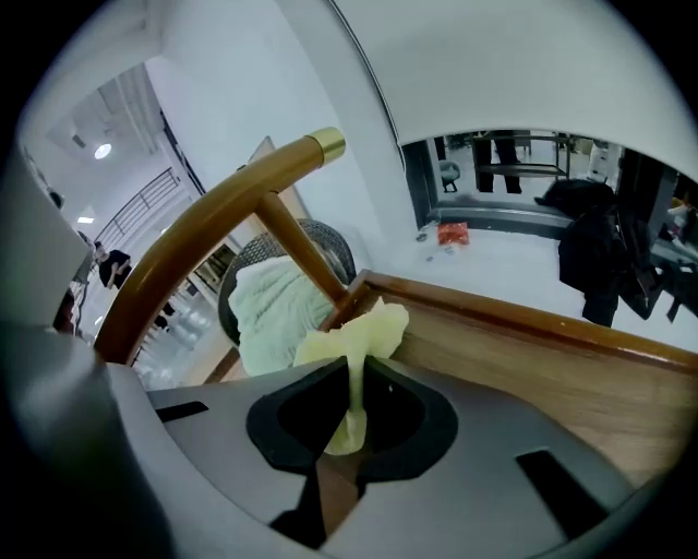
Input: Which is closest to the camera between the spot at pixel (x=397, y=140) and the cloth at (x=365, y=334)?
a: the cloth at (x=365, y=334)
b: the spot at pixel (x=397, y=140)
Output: a
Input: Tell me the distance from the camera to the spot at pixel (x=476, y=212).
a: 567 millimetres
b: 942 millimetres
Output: a
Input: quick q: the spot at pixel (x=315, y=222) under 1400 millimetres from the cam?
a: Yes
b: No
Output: a
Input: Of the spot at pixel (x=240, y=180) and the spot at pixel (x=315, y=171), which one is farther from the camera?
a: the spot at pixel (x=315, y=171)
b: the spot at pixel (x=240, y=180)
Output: a
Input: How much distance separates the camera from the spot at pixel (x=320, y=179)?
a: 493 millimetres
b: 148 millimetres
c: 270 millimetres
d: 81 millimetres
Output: a
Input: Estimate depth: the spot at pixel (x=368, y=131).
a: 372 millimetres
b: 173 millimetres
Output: a
